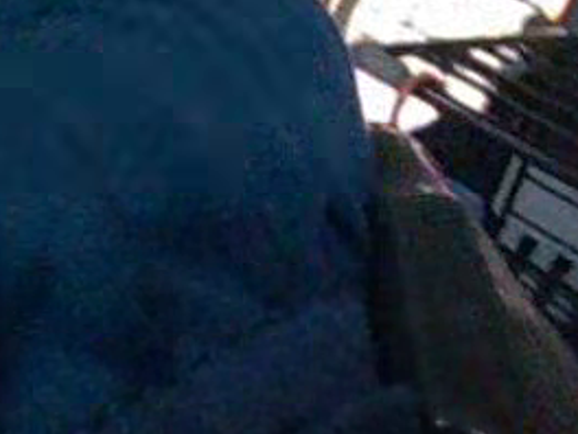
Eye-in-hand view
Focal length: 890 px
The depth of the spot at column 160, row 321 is 6.3 cm.
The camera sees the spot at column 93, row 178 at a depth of 6.4 cm.
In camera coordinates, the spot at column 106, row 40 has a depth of 7.0 cm.
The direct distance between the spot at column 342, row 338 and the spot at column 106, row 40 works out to 3.0 cm.
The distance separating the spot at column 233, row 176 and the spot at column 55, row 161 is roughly 1.3 cm.
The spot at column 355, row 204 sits 7.3 cm from the camera.
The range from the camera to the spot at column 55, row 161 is 6.4 cm.
